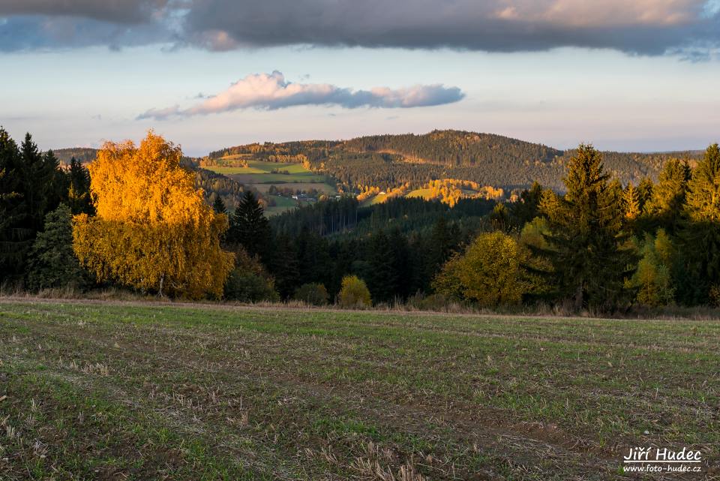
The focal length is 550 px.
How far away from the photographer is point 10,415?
28.0 feet

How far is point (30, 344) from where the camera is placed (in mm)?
14180

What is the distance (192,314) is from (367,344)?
9.09 metres

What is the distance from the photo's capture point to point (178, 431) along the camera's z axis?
8344 mm

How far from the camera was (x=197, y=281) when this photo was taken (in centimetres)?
3722

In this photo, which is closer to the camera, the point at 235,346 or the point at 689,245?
the point at 235,346

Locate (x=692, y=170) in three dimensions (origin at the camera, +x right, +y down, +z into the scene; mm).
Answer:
(42301, -8870, 69562)

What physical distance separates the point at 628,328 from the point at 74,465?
67.2 ft

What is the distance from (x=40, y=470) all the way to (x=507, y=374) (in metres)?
9.23

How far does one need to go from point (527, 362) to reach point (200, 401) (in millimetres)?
8068

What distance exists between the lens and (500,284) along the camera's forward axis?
56.7m

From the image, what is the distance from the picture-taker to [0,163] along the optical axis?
131ft

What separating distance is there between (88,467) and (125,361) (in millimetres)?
5895

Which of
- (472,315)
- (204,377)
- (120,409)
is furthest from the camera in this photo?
(472,315)

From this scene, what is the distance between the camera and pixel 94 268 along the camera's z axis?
36969mm

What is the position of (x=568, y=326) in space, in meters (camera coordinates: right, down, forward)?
(8.49, 3.48, 22.23)

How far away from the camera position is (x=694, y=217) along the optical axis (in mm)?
56938

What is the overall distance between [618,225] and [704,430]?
120 feet

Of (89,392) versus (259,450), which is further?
(89,392)

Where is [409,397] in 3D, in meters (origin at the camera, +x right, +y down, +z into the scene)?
(0.96, 3.03, 10.57)

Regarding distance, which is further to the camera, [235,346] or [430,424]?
[235,346]

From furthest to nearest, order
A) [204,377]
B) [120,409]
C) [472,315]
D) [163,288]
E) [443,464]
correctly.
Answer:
[163,288]
[472,315]
[204,377]
[120,409]
[443,464]

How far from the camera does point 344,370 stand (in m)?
12.5
